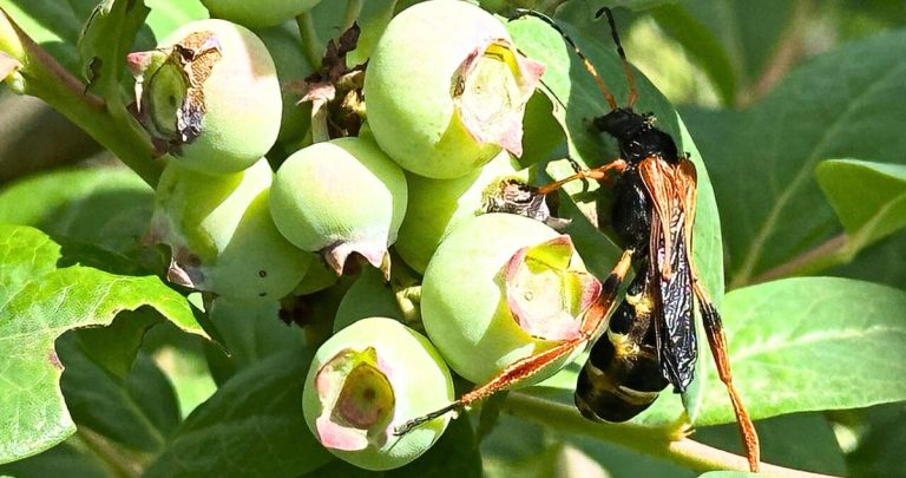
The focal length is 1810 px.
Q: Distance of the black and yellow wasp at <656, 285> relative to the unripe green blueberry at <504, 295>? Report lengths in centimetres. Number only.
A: 2.9
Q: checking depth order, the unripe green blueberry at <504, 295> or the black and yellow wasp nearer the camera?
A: unripe green blueberry
